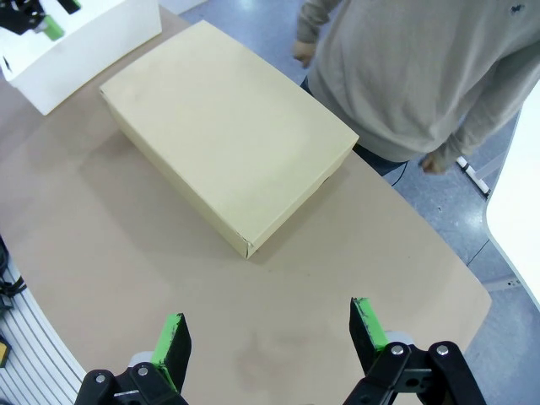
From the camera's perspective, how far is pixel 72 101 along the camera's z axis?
1.716 ft

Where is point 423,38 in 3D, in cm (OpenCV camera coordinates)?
(24.5, -27.4, 39.4)

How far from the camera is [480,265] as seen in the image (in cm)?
142.5

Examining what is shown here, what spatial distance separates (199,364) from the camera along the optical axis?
411mm

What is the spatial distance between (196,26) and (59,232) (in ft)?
1.391

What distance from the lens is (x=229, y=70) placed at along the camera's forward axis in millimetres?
422

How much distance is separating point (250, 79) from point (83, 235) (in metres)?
0.368

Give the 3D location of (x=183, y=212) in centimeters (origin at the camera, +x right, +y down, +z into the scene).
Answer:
(-13.7, 0.3, 47.7)

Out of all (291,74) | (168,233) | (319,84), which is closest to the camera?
(168,233)

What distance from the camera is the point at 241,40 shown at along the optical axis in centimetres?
184.9

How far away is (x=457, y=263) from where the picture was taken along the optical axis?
1.618 ft

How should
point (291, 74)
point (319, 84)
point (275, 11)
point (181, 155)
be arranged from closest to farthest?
1. point (181, 155)
2. point (319, 84)
3. point (291, 74)
4. point (275, 11)

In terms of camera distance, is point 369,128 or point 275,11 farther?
point 275,11

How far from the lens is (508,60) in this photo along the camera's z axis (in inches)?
13.89

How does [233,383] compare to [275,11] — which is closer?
[233,383]

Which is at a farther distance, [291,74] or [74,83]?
[291,74]

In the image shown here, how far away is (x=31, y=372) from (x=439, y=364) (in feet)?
2.556

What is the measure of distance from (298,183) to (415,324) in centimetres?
31.8

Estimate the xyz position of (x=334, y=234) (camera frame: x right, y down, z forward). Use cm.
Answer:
(10.5, 3.9, 48.8)

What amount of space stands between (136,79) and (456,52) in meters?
0.502

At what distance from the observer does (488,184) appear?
158.5 cm

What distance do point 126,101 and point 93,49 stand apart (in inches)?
9.35

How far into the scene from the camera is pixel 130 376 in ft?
0.266
